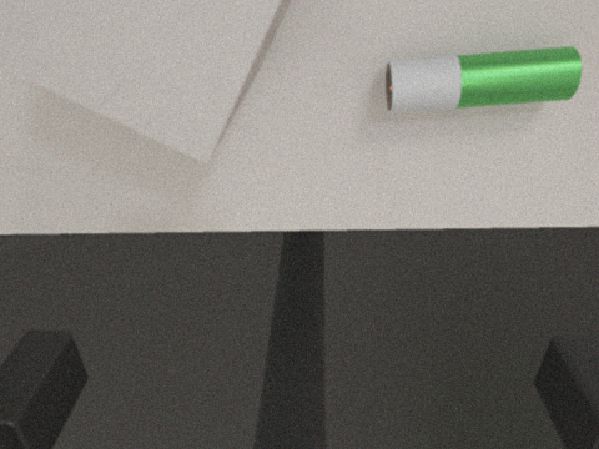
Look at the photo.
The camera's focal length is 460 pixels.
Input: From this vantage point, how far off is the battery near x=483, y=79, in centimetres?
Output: Roughly 12.0 centimetres.
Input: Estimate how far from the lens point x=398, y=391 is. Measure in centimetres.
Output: It's about 136.7 centimetres away.
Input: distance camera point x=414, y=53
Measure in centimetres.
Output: Somewhere near 13.1 centimetres.
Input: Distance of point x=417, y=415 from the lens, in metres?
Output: That's 1.420 metres.
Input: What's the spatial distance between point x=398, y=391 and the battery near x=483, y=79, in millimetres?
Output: Roughly 1380 millimetres in a straight line.
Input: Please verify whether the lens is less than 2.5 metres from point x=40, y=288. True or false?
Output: true
